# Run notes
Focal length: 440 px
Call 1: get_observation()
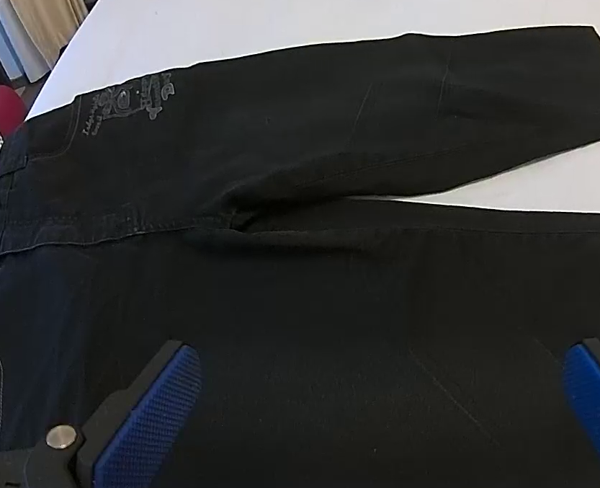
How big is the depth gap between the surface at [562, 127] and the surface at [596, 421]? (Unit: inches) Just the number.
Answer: 10
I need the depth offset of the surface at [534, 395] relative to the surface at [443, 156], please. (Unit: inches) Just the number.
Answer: -4
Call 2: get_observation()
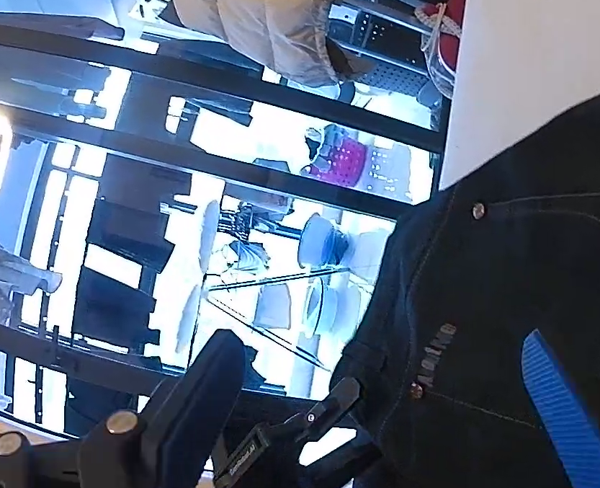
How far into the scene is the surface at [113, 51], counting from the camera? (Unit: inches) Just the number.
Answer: 48
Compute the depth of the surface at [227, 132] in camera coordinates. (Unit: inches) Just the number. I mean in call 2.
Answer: 111
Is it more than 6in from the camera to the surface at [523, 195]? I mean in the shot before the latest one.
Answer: Yes
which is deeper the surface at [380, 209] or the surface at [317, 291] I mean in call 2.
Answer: surface at [317, 291]
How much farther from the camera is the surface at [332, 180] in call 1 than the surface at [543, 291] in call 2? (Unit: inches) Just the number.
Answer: 5
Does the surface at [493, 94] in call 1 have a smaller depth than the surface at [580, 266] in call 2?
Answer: No
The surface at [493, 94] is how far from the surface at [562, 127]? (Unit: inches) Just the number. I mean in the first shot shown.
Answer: 3
